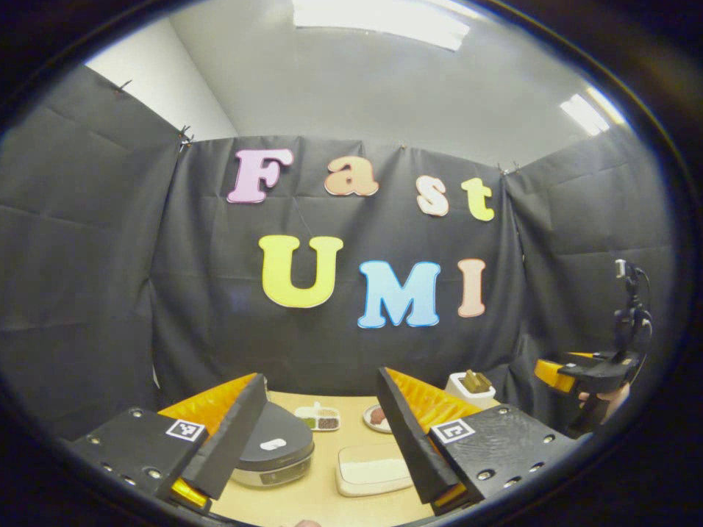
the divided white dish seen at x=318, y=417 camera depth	66.8 cm
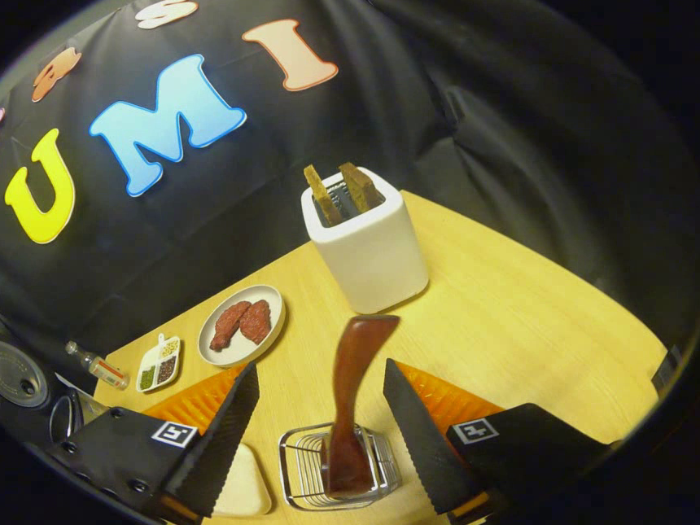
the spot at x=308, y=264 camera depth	53.4 cm
